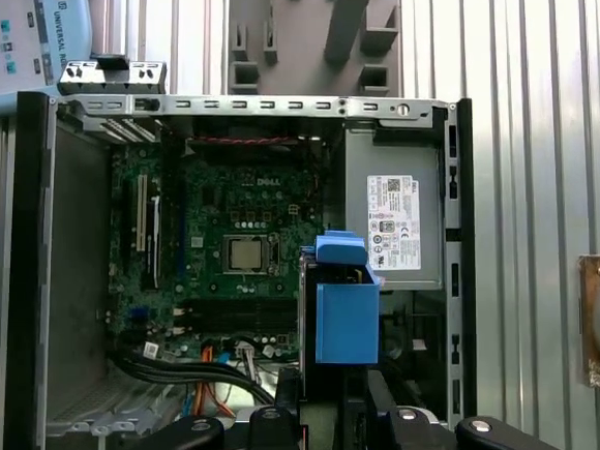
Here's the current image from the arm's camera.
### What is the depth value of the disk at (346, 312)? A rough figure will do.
0.13 meters

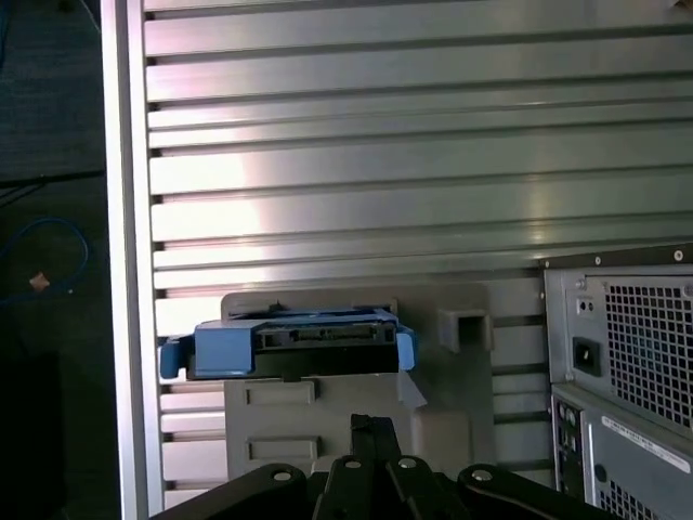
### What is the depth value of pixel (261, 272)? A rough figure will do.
0.36 meters

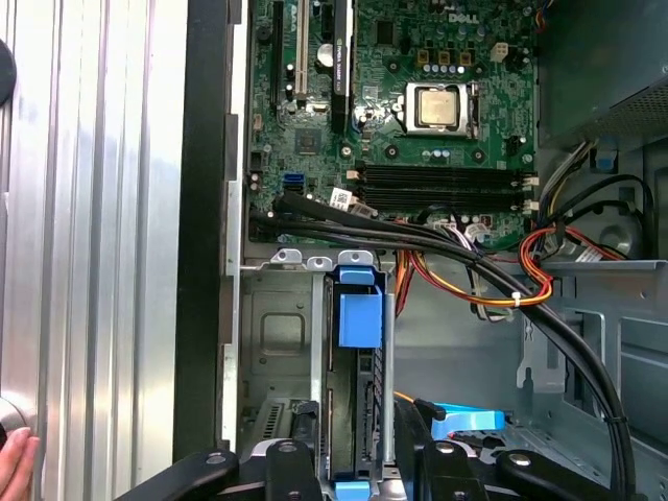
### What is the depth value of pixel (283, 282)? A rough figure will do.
0.36 meters

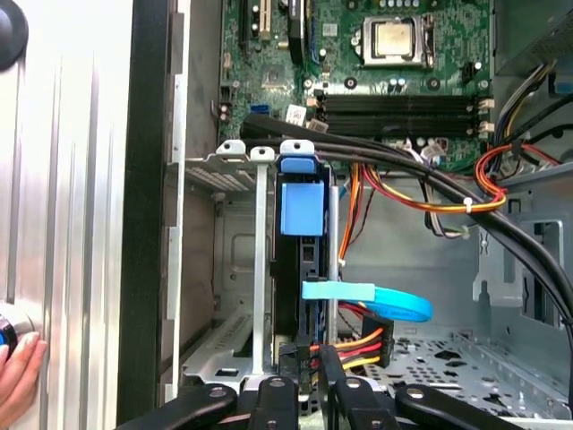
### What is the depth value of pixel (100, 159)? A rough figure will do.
0.35 meters

